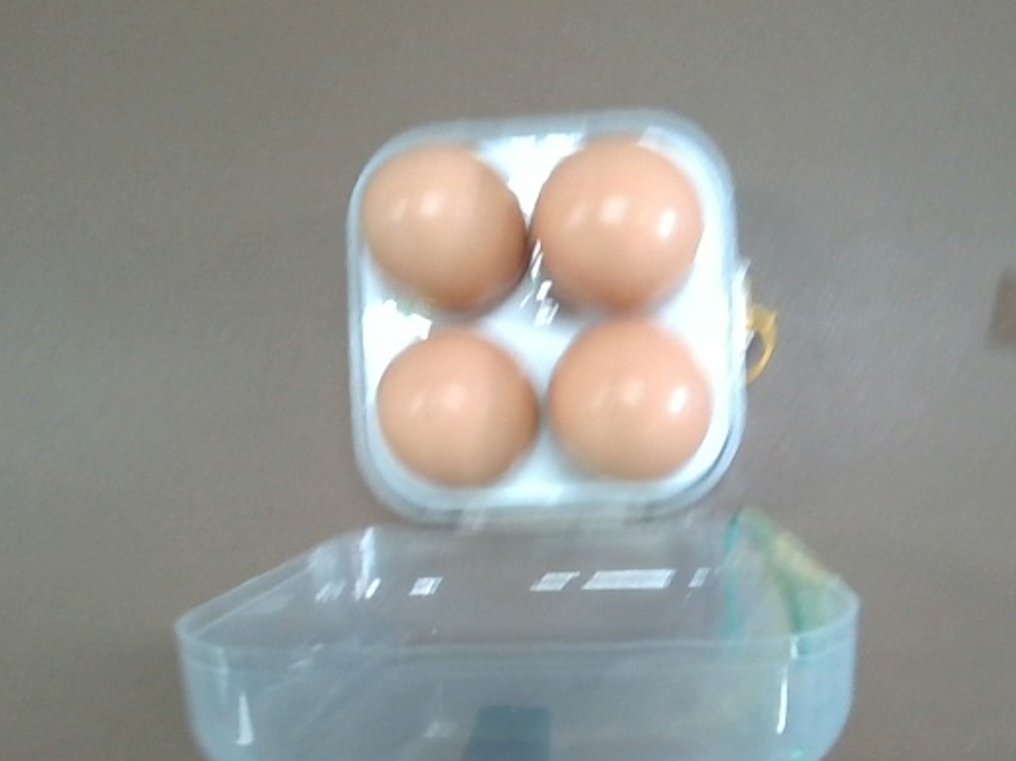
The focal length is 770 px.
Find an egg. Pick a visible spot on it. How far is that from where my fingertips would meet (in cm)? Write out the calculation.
Where the fingertips would meet: at (514, 754), depth ≈ 16.4 cm
Egg: at (444, 221), depth ≈ 18.1 cm
Ahead = object depth - fingertip depth = 18.1 - 16.4 = 1.7 cm
Right of the fingertips ≈ -1.8 cm
Down from the fingertips ≈ -12.0 cm
Total distance = √(ahead² + right² + down²) = √(1.7² + (-1.8)² + (-12.0)²) = 12.3 cm
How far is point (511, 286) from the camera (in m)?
0.20
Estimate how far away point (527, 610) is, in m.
0.22
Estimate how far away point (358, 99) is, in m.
0.23
